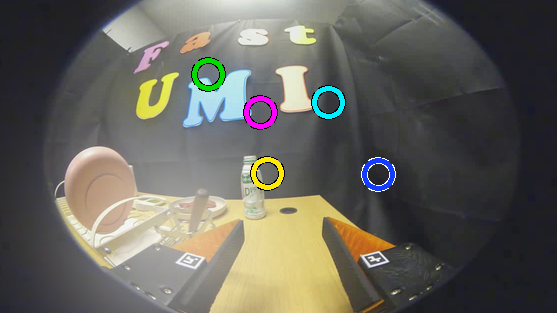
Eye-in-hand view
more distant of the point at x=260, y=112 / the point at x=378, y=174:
point at x=260, y=112
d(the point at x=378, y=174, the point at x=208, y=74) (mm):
1004
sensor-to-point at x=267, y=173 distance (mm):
667
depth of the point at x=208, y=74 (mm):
719
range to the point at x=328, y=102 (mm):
709
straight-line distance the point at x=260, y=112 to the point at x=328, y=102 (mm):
324
